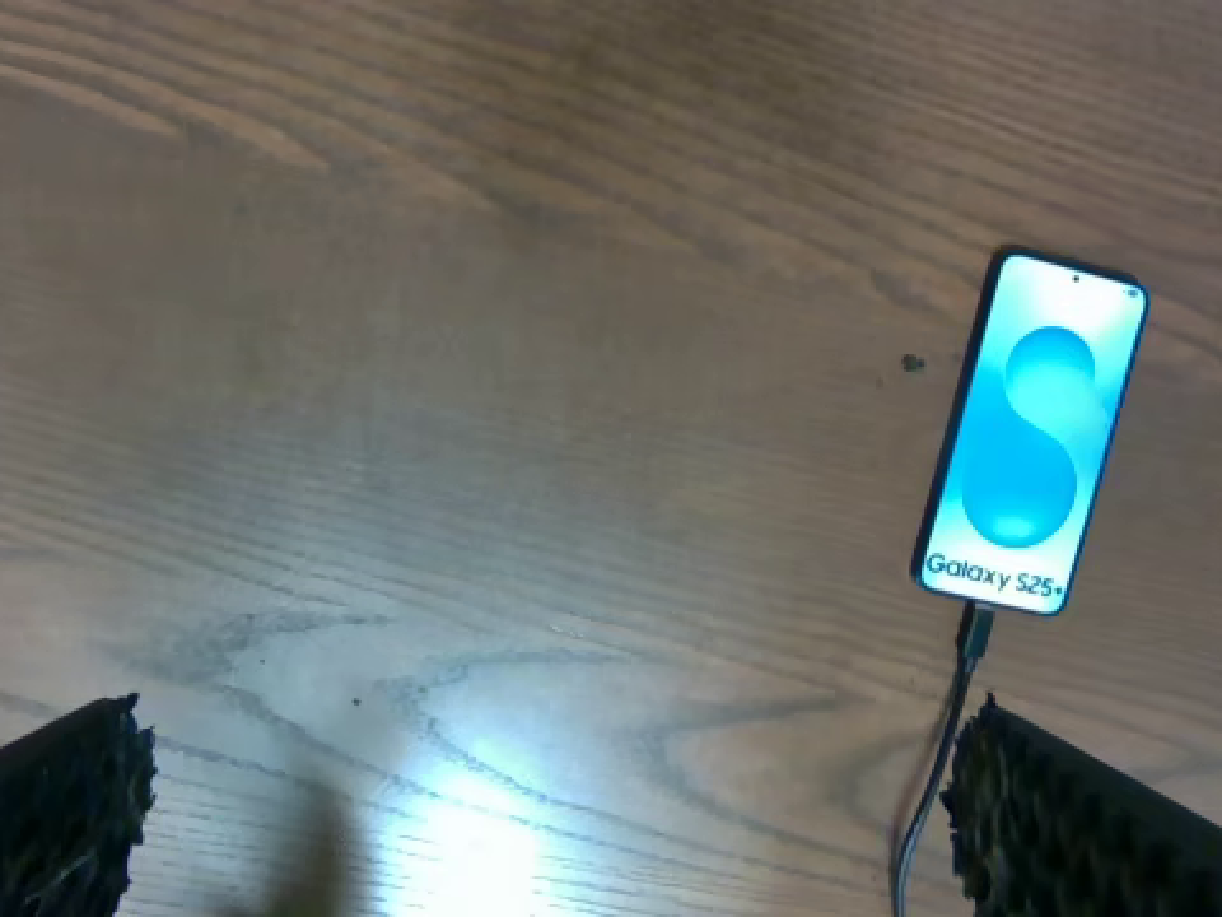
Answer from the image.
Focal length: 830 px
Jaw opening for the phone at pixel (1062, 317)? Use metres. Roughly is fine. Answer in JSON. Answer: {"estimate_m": 0.08}
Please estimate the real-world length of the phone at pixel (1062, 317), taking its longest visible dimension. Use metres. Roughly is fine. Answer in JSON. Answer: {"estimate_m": 0.16}
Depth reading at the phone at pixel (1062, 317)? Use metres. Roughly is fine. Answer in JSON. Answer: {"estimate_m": 0.37}
